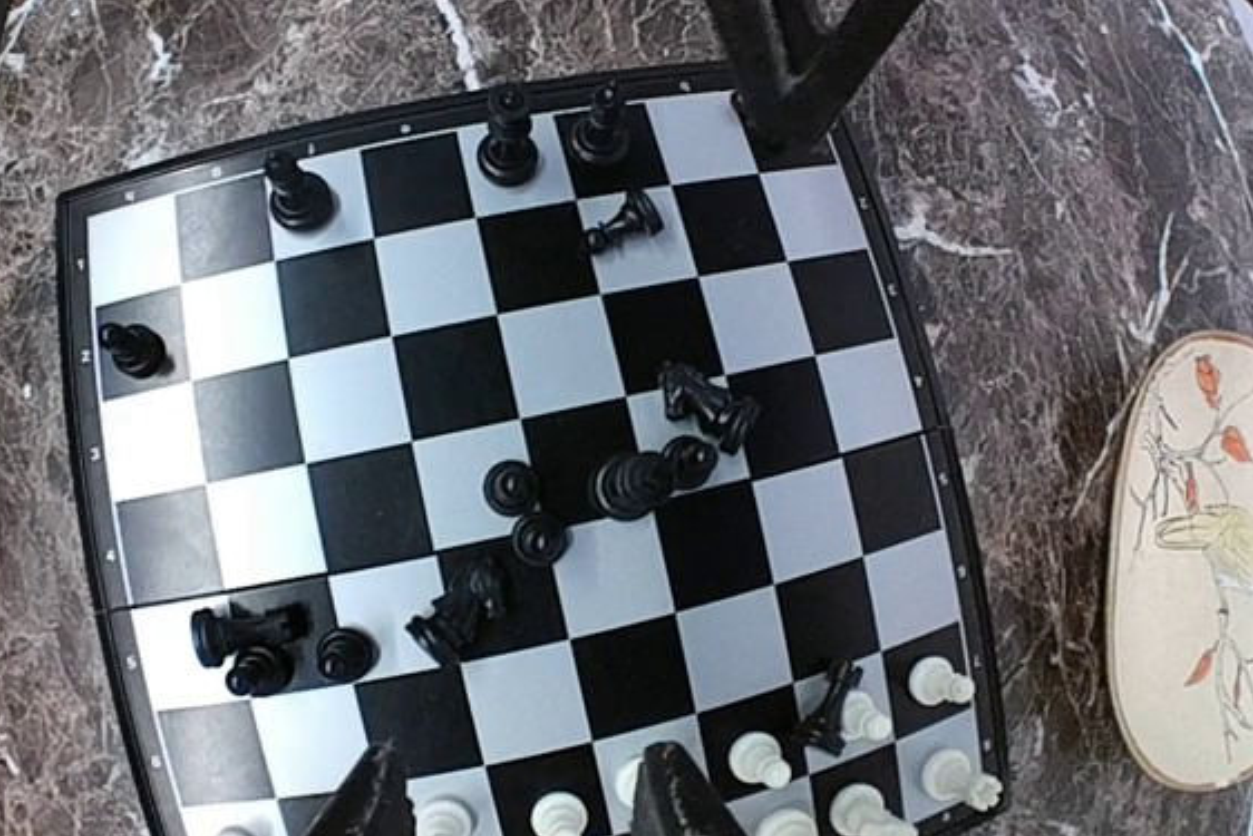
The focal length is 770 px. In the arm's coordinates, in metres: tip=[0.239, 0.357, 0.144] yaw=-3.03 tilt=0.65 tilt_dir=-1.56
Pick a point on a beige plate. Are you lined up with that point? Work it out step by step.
Beige plate: pixel (1182, 502)
Where the gripper would land, going straight down: (494, 657)
Offset right in the image ≈ 0.283 m
Offset up in the image ≈ 0.033 m
Image right, in the arm's axes = (cos(yaw), sin(yaw)) = (cos(-3.03), sin(-3.03)) = (-0.994, -0.111)
Image up, in the arm's axes = (-sin(yaw), cos(yaw)) = (0.111, -0.994)
Move = offset right · image right + offset up · image up = 0.283 · (-0.994, -0.111) + 0.033 · (0.111, -0.994) = (-0.278, -0.064) m
Target = tip + move = (0.239, 0.357) + (-0.278, -0.064) = (-0.039, 0.293) m
Length of the move = √((-0.278)² + (-0.064)²) = 0.285 m
Lined up (within 0.02 m)? 0.285 ≥ 0.02, so no
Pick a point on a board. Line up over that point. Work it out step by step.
Board: pixel (371, 357)
Where the gripper would land, going straight down: (494, 657)
Offset right in the image ≈ -0.037 m
Offset up in the image ≈ 0.086 m
Image right, in the arm's axes = (cos(yaw), sin(yaw)) = (cos(-3.03), sin(-3.03)) = (-0.994, -0.111)
Image up, in the arm's axes = (-sin(yaw), cos(yaw)) = (0.111, -0.994)
Move = offset right · image right + offset up · image up = -0.037 · (-0.994, -0.111) + 0.086 · (0.111, -0.994) = (0.046, -0.081) m
Target = tip + move = (0.239, 0.357) + (0.046, -0.081) = (0.285, 0.276) m
Length of the move = √(0.046² + (-0.081)²) = 0.093 m
Lined up already (within 0.02 m)? 0.093 ≥ 0.02, so no
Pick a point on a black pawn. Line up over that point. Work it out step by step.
Black pawn: pixel (302, 199)
Where the gripper would land, going straight down: (494, 657)
Offset right in the image ≈ -0.059 m
Offset up in the image ≈ 0.130 m
Image right, in the arm's axes = (cos(yaw), sin(yaw)) = (cos(-3.03), sin(-3.03)) = (-0.994, -0.111)
Image up, in the arm's axes = (-sin(yaw), cos(yaw)) = (0.111, -0.994)
Move = offset right · image right + offset up · image up = -0.059 · (-0.994, -0.111) + 0.130 · (0.111, -0.994) = (0.073, -0.123) m
Target = tip + move = (0.239, 0.357) + (0.073, -0.123) = (0.312, 0.234) m
Length of the move = √(0.073² + (-0.123)²) = 0.143 m
Lined up already (within 0.02 m)? 0.143 ≥ 0.02, so no
